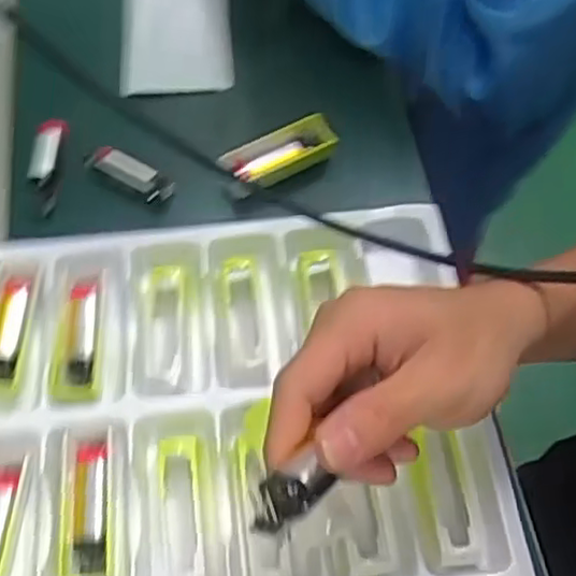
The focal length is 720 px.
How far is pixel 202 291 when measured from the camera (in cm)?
46.2

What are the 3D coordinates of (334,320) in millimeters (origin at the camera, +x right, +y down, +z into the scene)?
(19, 13, 292)

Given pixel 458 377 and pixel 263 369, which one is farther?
pixel 263 369

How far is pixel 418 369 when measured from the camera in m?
0.282

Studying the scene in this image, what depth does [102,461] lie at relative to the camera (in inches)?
16.31

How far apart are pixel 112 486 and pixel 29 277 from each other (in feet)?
0.474

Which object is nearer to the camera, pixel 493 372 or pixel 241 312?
pixel 493 372

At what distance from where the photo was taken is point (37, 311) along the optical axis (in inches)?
18.03

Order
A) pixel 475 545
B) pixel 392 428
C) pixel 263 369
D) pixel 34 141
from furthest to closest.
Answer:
1. pixel 34 141
2. pixel 263 369
3. pixel 475 545
4. pixel 392 428

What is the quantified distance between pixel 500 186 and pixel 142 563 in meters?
0.536

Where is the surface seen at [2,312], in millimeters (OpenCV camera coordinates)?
(-178, 15, 448)

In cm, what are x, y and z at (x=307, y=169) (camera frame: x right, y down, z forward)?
(1.4, -8.5, 51.5)

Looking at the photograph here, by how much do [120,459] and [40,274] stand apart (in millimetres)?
133

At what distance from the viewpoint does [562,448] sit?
1.880ft

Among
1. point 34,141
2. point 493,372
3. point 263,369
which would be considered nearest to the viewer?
point 493,372

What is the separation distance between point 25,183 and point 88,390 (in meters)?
0.163

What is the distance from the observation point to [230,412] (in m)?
0.428

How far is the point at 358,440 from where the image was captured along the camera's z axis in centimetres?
26.5

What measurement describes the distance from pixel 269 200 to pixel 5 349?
8.29 inches

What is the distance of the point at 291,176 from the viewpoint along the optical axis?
1.689 ft

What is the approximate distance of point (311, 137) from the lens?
515 millimetres

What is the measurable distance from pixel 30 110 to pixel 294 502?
0.369m

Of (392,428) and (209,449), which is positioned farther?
(209,449)
